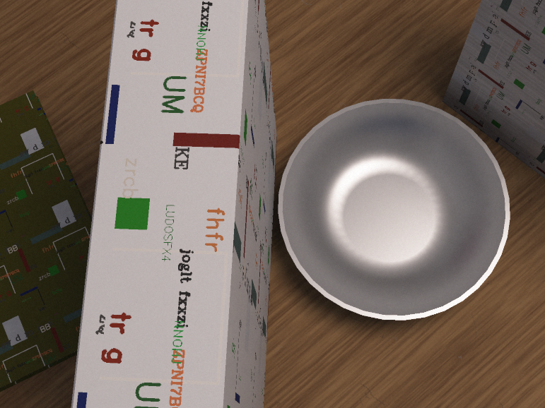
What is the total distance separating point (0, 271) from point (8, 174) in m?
0.070

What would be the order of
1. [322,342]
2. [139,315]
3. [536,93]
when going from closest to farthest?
[139,315] → [536,93] → [322,342]

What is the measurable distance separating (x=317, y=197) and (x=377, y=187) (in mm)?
44

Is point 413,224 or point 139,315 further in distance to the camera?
point 413,224

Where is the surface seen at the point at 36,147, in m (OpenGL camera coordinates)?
(-0.169, 0.041, -0.618)

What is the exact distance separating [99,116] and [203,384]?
37.7 cm

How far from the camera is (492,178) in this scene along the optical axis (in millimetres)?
581

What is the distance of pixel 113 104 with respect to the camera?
1.073 ft

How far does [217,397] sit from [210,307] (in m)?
0.031

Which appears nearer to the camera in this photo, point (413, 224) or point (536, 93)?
point (536, 93)

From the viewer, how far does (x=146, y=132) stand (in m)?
0.323

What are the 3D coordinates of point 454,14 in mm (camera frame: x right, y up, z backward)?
(137, 143, -649)

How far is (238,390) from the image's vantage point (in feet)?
1.177

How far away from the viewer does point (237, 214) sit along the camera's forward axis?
0.325 metres

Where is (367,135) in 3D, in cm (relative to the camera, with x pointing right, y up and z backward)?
(6.7, 4.9, -60.8)

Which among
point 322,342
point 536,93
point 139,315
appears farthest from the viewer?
point 322,342

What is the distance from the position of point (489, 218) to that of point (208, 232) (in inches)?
12.52

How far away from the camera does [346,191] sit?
1.995ft

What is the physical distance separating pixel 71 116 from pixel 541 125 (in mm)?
333

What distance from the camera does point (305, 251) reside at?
0.580 m

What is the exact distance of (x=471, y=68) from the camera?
1.833 feet

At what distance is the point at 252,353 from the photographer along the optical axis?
1.446ft
